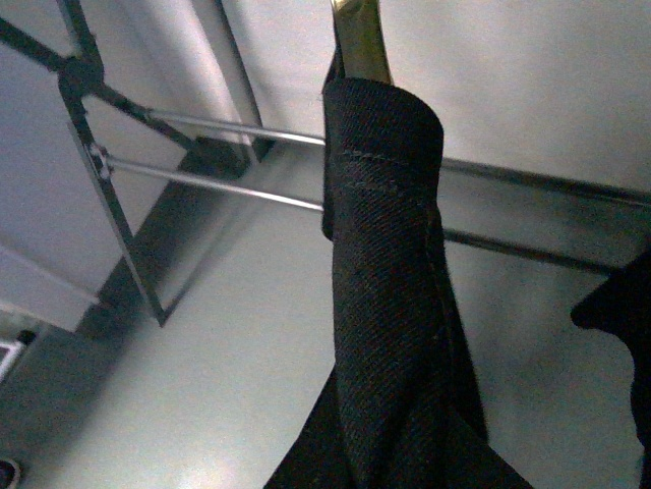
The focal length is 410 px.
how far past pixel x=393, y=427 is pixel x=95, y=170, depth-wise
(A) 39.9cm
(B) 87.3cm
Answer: B
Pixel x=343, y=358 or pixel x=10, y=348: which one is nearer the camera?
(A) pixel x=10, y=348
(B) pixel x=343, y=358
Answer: B
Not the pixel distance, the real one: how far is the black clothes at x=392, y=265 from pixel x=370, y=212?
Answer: 1.1cm
